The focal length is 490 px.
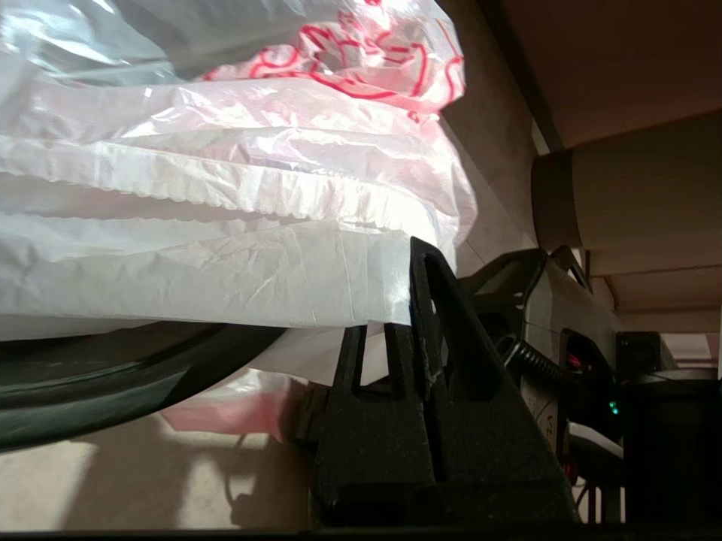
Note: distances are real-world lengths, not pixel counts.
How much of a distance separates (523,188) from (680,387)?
77.1 centimetres

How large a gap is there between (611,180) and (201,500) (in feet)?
3.159

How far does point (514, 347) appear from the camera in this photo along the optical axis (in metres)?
0.330

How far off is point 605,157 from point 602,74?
0.559 ft

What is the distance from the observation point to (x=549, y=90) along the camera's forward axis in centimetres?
109.4

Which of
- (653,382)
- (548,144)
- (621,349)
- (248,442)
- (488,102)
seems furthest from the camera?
(548,144)

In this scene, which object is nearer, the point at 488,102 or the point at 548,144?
the point at 488,102

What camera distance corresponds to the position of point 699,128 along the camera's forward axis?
943mm

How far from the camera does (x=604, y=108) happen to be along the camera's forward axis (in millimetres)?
1099

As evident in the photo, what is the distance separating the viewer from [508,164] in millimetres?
1021

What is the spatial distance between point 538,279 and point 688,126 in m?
0.765

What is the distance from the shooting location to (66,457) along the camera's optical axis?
36.1 centimetres

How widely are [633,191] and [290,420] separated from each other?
86.0 centimetres

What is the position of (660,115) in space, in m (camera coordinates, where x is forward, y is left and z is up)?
(1.072, -0.651, 0.338)

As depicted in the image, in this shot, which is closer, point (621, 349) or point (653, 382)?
point (653, 382)

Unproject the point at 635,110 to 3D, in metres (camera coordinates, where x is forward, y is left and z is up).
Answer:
(1.081, -0.600, 0.351)

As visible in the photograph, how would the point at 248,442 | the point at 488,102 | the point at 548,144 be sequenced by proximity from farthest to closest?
the point at 548,144, the point at 488,102, the point at 248,442

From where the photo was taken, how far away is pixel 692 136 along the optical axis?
0.944 metres

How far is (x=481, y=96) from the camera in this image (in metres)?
0.949

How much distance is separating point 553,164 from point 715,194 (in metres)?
0.311

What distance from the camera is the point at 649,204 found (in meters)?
0.987

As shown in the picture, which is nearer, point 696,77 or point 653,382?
point 653,382

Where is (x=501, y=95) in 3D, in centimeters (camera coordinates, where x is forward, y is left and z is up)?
(102.4, -29.0, 36.3)
